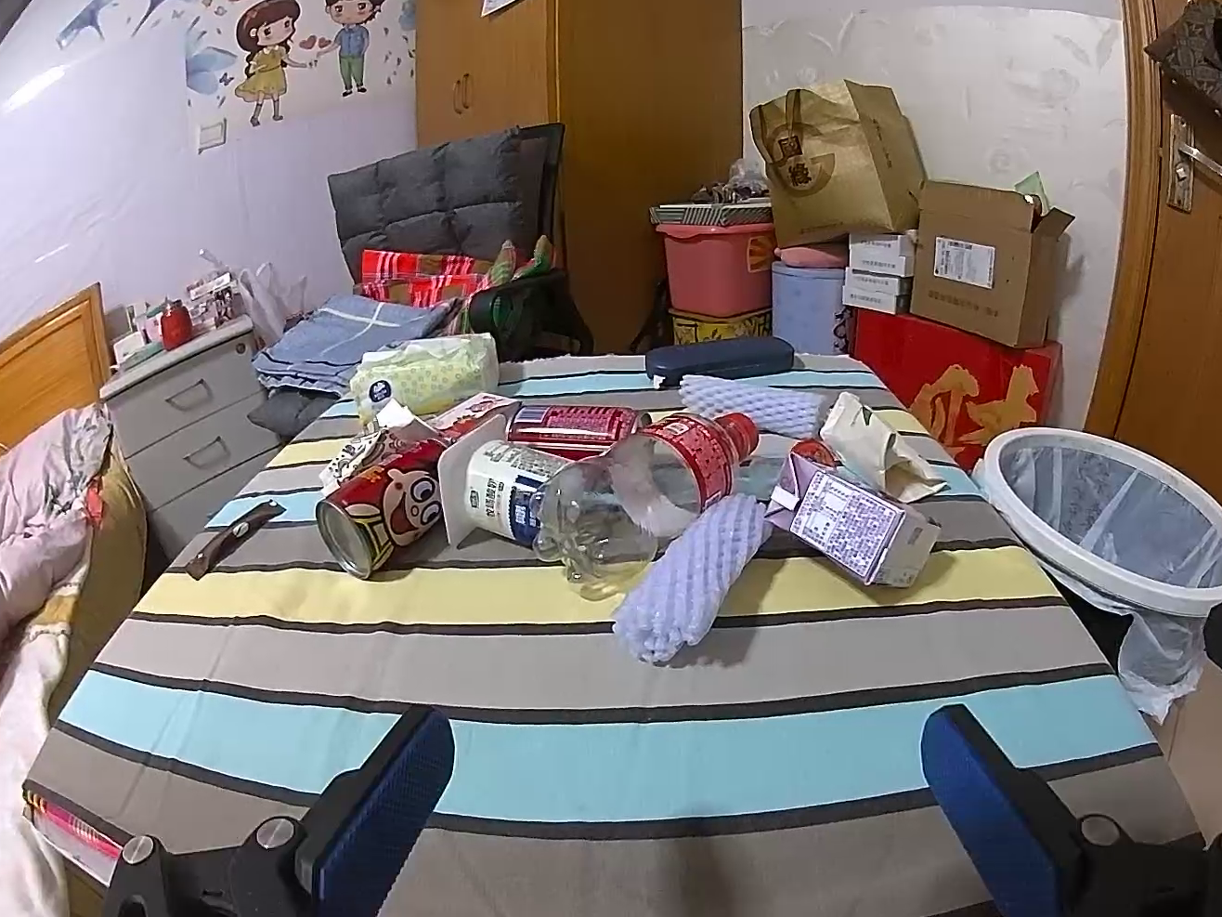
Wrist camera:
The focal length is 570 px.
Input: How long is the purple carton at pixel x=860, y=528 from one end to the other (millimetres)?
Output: 81 millimetres.
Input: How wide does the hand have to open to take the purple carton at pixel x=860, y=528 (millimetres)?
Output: 35 millimetres.
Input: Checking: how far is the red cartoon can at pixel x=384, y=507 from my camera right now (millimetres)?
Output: 271 millimetres.
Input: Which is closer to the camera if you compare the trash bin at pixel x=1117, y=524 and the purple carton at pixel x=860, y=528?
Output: The purple carton.
